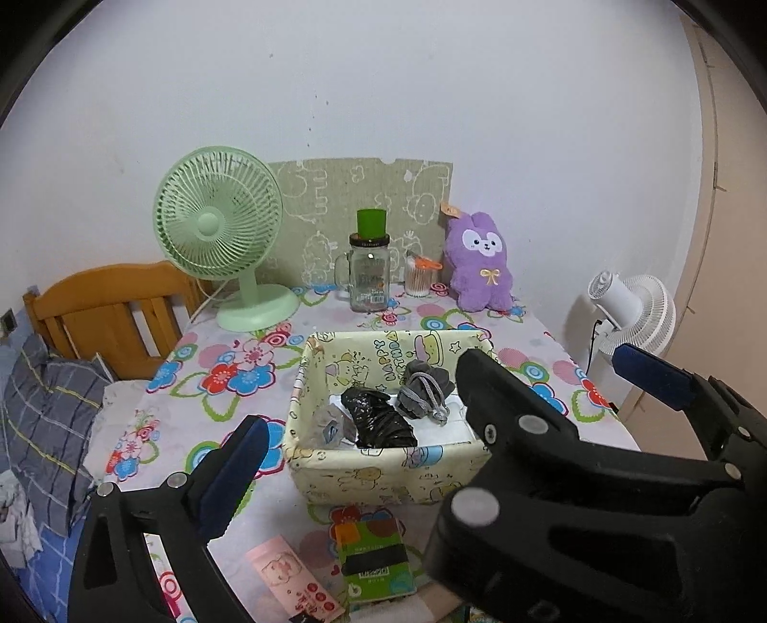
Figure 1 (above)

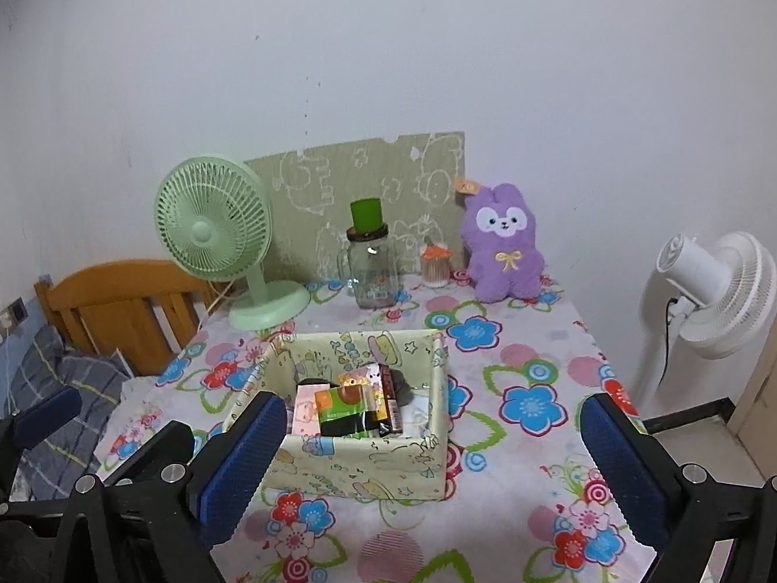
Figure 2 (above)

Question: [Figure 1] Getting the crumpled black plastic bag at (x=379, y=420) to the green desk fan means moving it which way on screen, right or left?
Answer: left

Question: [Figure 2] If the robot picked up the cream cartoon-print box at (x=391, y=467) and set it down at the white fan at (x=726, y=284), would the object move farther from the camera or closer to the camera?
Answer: farther

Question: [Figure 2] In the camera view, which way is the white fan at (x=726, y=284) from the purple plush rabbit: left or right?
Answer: right

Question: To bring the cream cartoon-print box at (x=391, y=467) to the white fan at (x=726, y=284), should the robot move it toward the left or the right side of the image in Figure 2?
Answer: right

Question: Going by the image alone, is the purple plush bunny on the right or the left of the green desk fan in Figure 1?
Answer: right

